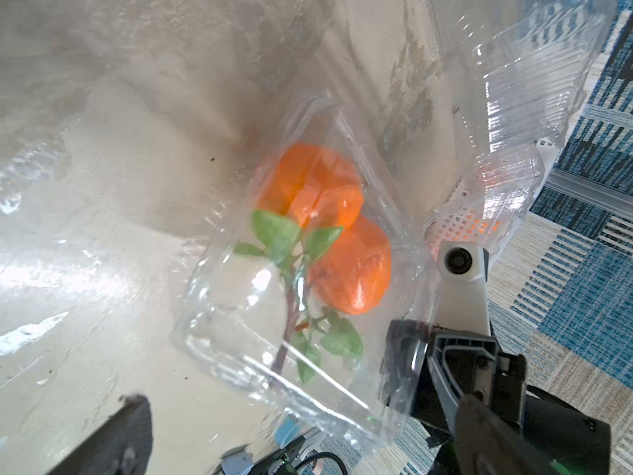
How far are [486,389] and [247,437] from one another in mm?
319

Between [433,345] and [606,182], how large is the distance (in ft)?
2.364

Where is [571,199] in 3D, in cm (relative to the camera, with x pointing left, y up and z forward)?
(-57.2, 8.1, 72.1)

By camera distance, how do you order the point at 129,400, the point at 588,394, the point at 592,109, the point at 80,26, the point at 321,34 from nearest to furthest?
1. the point at 80,26
2. the point at 321,34
3. the point at 129,400
4. the point at 592,109
5. the point at 588,394

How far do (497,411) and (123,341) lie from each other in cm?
24.8

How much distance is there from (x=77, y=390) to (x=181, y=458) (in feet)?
0.589

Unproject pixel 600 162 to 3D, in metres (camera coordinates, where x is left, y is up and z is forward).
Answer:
(-0.551, 0.138, 0.625)

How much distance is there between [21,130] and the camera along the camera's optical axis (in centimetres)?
10.5

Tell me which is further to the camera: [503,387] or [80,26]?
[503,387]

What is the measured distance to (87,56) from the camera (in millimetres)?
109

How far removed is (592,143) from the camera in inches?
23.38

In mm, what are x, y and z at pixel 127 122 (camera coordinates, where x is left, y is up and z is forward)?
(80, 46, 129)

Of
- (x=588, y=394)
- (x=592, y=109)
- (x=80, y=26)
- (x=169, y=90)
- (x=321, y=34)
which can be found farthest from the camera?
(x=588, y=394)

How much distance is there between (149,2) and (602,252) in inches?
34.41

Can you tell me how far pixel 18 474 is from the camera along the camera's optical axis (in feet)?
0.578

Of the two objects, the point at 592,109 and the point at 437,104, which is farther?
the point at 592,109

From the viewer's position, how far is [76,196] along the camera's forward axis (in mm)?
128

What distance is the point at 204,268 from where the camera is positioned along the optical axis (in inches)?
7.89

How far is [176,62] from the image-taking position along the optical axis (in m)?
0.131

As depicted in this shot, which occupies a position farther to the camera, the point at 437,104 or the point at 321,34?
the point at 437,104

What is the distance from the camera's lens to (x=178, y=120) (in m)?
0.144

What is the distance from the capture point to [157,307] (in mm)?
191

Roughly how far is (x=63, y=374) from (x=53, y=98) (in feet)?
0.449
